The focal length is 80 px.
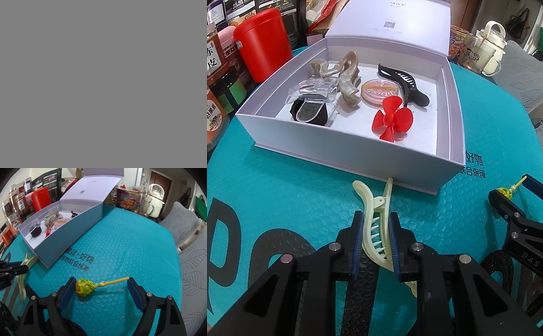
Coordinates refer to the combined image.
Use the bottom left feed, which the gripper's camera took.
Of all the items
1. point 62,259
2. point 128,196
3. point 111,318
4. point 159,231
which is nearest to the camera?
point 111,318

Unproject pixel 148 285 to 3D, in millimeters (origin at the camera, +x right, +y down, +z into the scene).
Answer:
(86, 55, 122)

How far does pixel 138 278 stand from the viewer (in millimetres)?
132

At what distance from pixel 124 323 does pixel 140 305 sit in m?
0.058

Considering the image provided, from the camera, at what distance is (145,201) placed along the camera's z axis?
0.766 ft

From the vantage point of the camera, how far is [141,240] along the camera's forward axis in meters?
0.188

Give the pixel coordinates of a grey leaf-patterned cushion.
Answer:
(191, 261)

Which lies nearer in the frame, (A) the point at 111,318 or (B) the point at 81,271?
(A) the point at 111,318

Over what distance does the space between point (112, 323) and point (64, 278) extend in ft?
0.362

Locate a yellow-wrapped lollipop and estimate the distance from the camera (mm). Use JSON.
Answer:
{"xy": [84, 287], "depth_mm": 100}

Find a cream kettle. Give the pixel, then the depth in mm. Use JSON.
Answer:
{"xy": [155, 202], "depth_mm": 254}

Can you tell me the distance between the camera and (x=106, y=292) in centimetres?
11.7

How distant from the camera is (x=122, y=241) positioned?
0.600ft

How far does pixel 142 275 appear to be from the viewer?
13.5cm

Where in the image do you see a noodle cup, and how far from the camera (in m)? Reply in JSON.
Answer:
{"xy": [125, 198], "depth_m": 0.303}

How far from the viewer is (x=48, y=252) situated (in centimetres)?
12.1

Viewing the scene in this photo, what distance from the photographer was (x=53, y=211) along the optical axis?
8.45 inches

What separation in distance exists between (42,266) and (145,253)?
0.232m

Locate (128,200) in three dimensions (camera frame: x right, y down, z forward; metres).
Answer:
(0.132, -0.277, 0.306)

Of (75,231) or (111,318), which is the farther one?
(75,231)

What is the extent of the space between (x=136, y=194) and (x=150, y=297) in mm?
368
